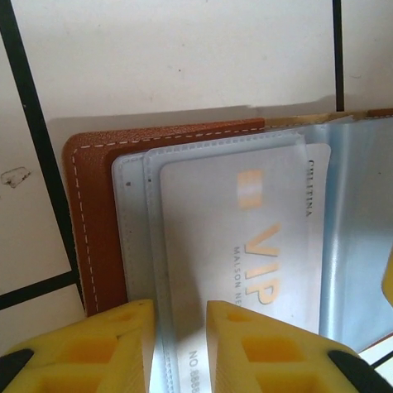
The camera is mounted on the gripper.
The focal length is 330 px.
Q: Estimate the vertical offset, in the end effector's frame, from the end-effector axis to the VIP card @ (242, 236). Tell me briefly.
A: Approximately 0.7 inches up.
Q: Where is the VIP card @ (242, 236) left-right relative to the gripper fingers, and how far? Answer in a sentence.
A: It's 0.7 inches to the right.
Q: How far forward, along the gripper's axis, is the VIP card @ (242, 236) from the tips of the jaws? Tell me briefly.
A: Something like 0.6 inches.
